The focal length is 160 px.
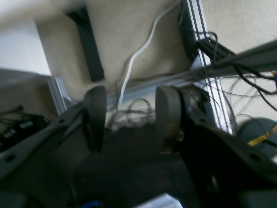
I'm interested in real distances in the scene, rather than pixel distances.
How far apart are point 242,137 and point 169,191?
2.099 ft

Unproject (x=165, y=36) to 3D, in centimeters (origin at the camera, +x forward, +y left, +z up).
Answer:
(82.5, -14.0, 35.3)

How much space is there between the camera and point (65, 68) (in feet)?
3.064

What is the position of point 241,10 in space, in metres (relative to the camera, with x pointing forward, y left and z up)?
(0.799, -0.519, 0.473)

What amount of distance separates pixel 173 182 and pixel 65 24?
97.3 cm

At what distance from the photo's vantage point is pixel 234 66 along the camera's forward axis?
45.5 cm

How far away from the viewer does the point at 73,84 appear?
0.940 meters

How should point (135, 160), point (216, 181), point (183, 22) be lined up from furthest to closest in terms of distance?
point (183, 22)
point (135, 160)
point (216, 181)

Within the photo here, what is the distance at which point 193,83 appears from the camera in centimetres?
82.3

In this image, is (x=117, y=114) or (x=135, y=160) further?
(x=117, y=114)

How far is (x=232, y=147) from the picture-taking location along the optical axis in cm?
6.3

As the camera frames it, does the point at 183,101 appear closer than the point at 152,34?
Yes

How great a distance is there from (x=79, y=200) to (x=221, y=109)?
0.740 metres

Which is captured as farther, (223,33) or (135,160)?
(223,33)

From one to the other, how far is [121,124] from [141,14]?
613 mm

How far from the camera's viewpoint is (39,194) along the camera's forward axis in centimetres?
6.1

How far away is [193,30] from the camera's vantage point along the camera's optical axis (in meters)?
0.783

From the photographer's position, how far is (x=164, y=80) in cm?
84.6

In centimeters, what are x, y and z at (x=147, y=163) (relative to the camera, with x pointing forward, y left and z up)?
(45.2, -2.7, -17.3)

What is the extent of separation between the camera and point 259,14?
0.790m

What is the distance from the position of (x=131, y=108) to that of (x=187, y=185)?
55.1 centimetres

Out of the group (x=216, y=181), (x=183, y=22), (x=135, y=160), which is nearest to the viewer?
(x=216, y=181)

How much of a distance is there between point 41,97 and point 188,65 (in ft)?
2.644
